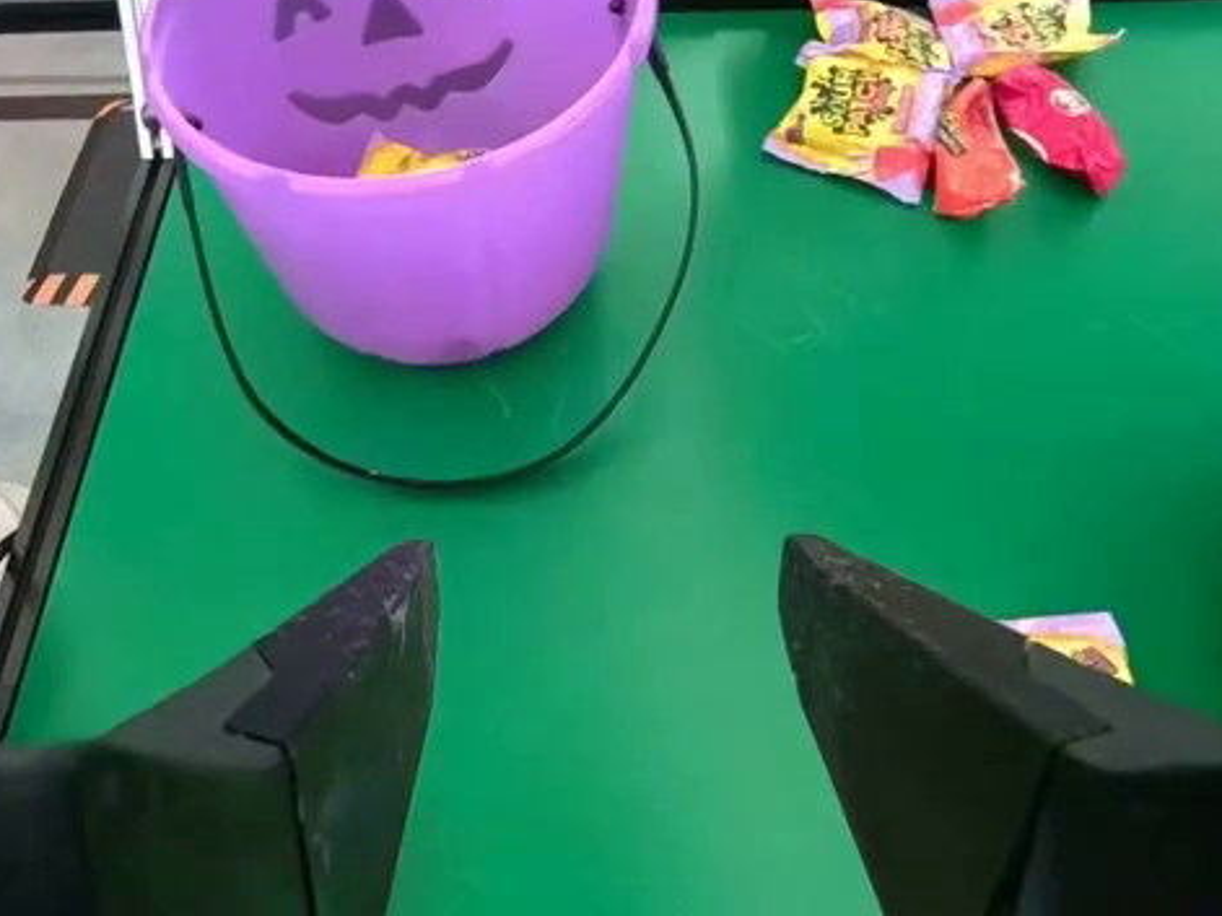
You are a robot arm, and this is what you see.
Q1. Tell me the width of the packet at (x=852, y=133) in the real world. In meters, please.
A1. 0.065 m

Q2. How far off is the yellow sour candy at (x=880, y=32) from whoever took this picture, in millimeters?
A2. 425 mm

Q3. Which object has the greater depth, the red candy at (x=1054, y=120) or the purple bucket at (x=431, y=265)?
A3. the red candy

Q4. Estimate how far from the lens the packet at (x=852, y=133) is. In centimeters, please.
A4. 40.5 cm

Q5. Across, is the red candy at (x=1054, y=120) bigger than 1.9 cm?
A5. yes

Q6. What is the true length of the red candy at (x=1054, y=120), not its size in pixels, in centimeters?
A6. 7.6 cm

